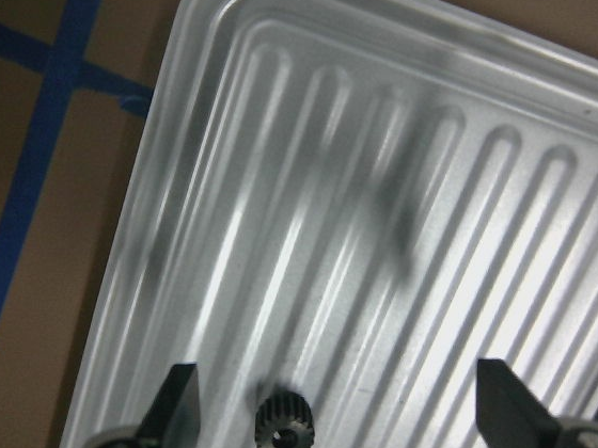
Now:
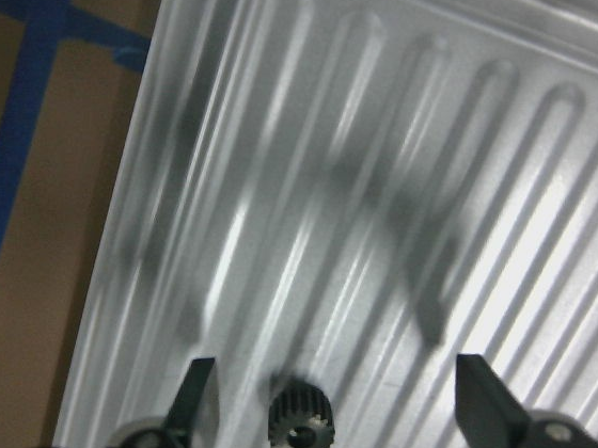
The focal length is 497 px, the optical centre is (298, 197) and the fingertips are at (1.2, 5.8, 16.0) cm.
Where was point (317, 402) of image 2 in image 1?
[299, 406]
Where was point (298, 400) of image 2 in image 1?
[281, 405]
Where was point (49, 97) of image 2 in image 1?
[63, 137]
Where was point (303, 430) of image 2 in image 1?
[286, 433]
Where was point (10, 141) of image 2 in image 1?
[27, 175]
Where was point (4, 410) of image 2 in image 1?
[14, 418]
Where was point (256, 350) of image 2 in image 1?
[244, 360]
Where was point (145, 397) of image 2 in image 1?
[143, 404]
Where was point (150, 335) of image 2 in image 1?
[150, 343]
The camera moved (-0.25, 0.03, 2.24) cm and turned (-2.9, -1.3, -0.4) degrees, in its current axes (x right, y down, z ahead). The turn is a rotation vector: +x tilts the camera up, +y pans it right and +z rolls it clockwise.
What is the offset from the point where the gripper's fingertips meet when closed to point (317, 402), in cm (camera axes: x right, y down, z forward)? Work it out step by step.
Match in image 1: (299, 406)
Lens distortion: small
With the camera's turn undone = (299, 406) rotated by (2.9, 1.3, 0.4) degrees = (309, 377)
Parallax in y = 377 − 402 = -25 px
Pixels from centre = 377 − 197 = 180 px
Depth = (focal length × move down − pixels from centre × move ahead) ÷ parallax = (497 × 0.03 − 180 × 2.24) ÷ (-25) = (14.91 − 403.2) ÷ (-25) = -388.29 ÷ (-25) = 15.5 cm
Right of the camera = (x − centre x) × depth ÷ focal length = (317 − 298) × 15.5 ÷ 497 = 0.6 cm
Down from the camera = (y − centre y) × depth ÷ focal length = (402 − 197) × 15.5 ÷ 497 = 6.4 cm
Offset = (right, down, depth) − fingertips = (0.6, 6.4, 15.5) − (1.2, 5.8, 16.0) = (-0.6, 0.6, -0.5) cm
Would closing now pinch that exact spot? yes
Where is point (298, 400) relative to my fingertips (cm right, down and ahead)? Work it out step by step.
Match in image 1: (281, 405)
Lens distortion: small
With the camera's turn undone = (281, 405) rotated by (2.9, 1.3, 0.4) degrees = (291, 376)
Parallax in y = 376 − 400 = -24 px
Pixels from centre = 376 − 197 = 179 px
Depth = (focal length × move down − pixels from centre × move ahead) ÷ parallax = (497 × 0.03 − 179 × 2.24) ÷ (-24) = (14.91 − 400.96) ÷ (-24) = -386.05 ÷ (-24) = 16.1 cm
Right of the camera = (x − centre x) × depth ÷ focal length = (298 − 298) × 16.1 ÷ 497 = 0.0 cm
Down from the camera = (y − centre y) × depth ÷ focal length = (400 − 197) × 16.1 ÷ 497 = 6.6 cm
Offset = (right, down, depth) − fingertips = (0.0, 6.6, 16.1) − (1.2, 5.8, 16.0) = (-1.2, 0.8, 0.1) cm
Would closing now pinch that exact spot? yes
